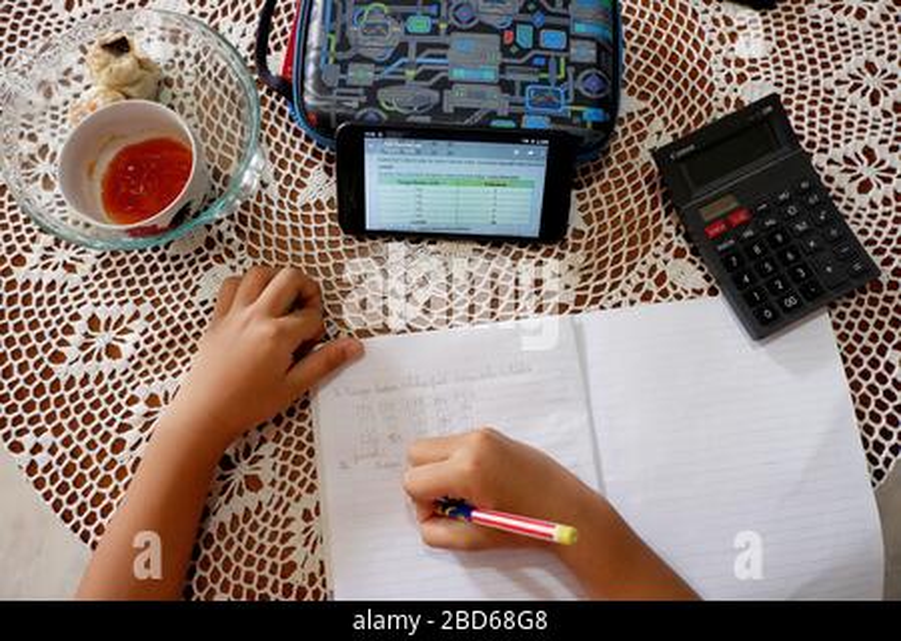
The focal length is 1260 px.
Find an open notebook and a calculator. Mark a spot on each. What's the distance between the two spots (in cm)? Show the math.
Open notebook: pixel (627, 439), depth ≈ 81.8 cm
Calculator: pixel (763, 219), depth ≈ 84.4 cm
Difference across the image ≈ 17.4 cm
Depth difference = 84.4 − 81.8 = 2.6 cm
Distance = √(difference across the image² + depth difference²) = √(17.4² + 2.6²) = 17.6 cm
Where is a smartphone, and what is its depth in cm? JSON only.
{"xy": [455, 183], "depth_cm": 83.9}
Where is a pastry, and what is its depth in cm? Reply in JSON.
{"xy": [123, 67], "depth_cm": 84.4}
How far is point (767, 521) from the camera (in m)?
0.801
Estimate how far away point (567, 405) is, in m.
0.825
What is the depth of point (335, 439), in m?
0.822
